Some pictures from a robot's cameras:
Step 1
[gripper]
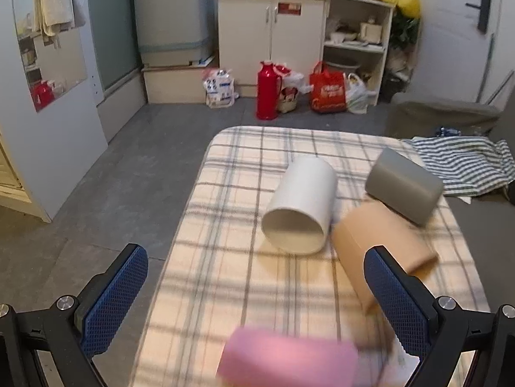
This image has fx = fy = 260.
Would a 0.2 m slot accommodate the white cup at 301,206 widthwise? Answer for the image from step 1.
yes
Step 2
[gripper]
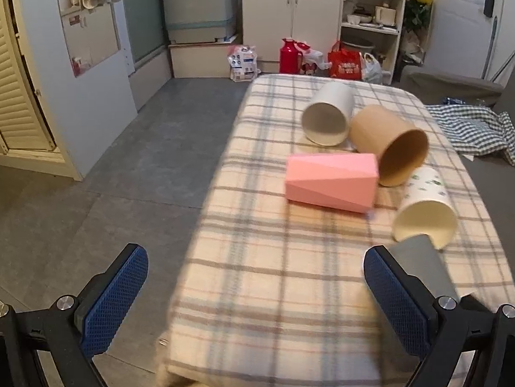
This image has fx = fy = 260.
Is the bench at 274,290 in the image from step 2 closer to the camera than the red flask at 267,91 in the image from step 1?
yes
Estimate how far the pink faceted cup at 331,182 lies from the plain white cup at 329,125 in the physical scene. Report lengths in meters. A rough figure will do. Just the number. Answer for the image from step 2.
0.14
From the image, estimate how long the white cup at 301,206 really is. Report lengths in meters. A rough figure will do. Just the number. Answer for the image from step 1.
0.12
